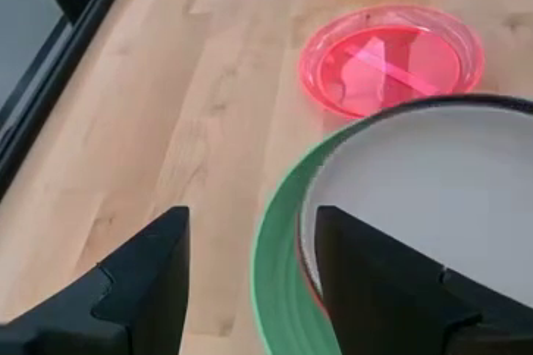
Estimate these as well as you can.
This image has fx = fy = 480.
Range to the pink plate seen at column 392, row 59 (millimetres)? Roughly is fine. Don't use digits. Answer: Four hundred fifty-two millimetres
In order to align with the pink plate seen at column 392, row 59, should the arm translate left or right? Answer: Right
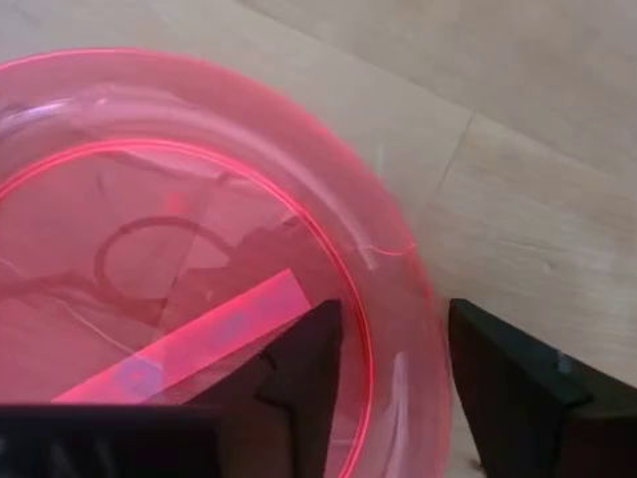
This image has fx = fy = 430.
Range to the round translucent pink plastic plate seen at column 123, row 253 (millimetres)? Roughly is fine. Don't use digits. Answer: One hundred five millimetres
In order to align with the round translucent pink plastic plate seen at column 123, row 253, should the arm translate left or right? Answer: Left
